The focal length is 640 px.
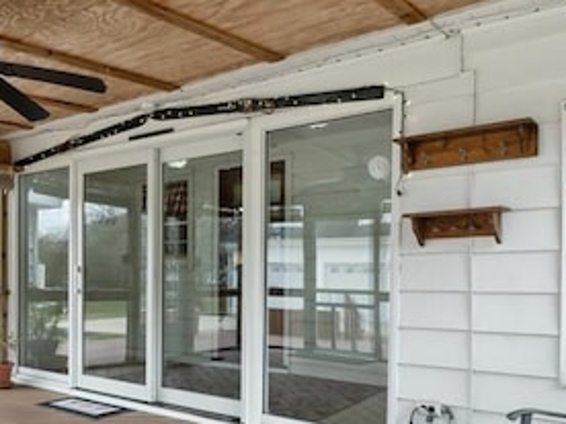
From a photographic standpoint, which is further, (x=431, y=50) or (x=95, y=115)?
(x=95, y=115)

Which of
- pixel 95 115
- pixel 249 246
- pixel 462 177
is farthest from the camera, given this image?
pixel 95 115

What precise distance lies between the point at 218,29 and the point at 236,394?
2.57 meters

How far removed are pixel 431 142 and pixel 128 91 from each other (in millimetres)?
2341

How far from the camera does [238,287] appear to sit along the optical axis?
15.5 ft

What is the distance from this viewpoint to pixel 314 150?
441 centimetres

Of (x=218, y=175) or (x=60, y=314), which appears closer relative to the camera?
(x=218, y=175)

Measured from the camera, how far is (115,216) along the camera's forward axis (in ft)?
18.0

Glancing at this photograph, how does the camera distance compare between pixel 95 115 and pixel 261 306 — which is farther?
pixel 95 115

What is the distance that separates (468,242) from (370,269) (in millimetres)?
614

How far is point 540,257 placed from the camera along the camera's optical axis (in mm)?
3577

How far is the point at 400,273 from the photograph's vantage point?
13.0 ft

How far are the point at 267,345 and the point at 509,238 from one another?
5.57 feet

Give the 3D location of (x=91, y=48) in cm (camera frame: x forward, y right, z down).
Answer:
(388, -117, -99)

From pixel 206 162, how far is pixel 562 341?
8.79ft

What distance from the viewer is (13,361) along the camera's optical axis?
604cm

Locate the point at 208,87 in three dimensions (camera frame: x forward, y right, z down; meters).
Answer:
(4.83, -0.57, -0.91)

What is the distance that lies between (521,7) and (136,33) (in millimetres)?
1993

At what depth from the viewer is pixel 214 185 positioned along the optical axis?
16.2ft

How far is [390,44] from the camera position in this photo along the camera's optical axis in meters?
4.09

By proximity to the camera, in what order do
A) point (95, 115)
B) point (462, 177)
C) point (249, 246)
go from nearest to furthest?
point (462, 177) → point (249, 246) → point (95, 115)

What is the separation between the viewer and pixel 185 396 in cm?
496

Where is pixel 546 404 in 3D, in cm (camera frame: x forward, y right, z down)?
(349, 129, 99)
